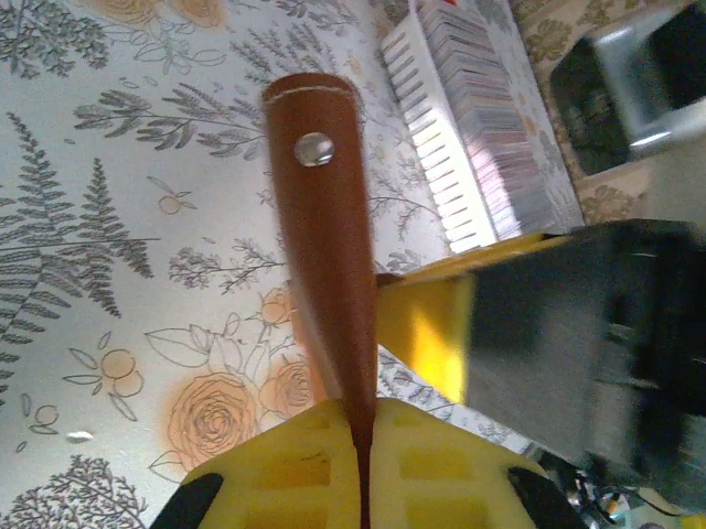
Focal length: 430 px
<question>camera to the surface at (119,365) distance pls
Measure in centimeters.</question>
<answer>15.0 cm</answer>
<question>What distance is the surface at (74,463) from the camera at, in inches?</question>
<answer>5.3 in</answer>
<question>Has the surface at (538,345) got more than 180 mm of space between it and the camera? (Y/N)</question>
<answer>N</answer>
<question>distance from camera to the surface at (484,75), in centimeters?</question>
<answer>32.5 cm</answer>
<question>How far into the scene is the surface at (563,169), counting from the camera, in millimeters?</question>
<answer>617 mm</answer>
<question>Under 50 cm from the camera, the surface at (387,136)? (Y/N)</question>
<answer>Y</answer>
